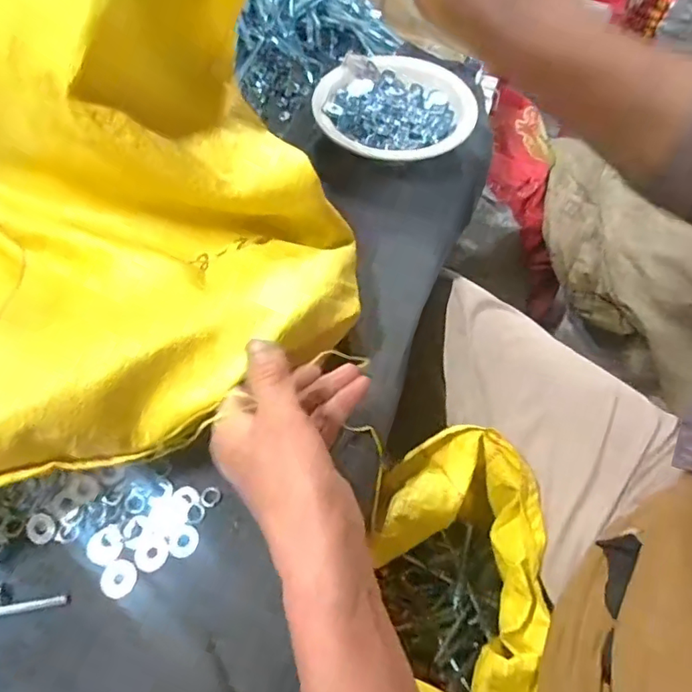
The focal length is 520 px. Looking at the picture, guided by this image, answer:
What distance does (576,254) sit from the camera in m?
0.736

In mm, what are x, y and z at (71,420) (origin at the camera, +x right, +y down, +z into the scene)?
(-153, 39, 297)

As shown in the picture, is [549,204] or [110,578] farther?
[549,204]

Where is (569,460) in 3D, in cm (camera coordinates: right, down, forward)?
(20.4, 10.1, 49.1)

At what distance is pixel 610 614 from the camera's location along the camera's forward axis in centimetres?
34.4

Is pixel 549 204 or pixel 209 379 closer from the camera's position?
pixel 209 379

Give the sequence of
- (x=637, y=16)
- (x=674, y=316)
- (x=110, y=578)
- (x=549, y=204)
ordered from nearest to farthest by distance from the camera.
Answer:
(x=110, y=578) < (x=674, y=316) < (x=549, y=204) < (x=637, y=16)

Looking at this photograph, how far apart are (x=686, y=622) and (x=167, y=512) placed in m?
0.298

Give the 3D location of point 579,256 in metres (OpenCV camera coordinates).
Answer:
(0.335, -0.131, 0.734)

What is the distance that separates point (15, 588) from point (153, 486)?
0.092 meters

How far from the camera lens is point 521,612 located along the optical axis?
1.582 feet

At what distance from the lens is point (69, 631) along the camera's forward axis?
1.082 feet

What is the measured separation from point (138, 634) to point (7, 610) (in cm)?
8.1

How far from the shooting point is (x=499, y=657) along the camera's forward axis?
441 millimetres

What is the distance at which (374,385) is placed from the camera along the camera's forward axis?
435 mm

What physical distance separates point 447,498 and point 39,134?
16.12 inches

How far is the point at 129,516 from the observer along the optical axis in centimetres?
36.1

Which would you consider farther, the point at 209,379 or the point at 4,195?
the point at 4,195

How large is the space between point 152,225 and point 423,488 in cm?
31.4

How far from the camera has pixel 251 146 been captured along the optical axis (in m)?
0.384

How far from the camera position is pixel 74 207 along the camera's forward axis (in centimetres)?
39.2

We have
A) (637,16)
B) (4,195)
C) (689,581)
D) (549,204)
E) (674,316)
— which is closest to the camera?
(689,581)

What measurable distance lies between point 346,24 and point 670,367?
58.2cm
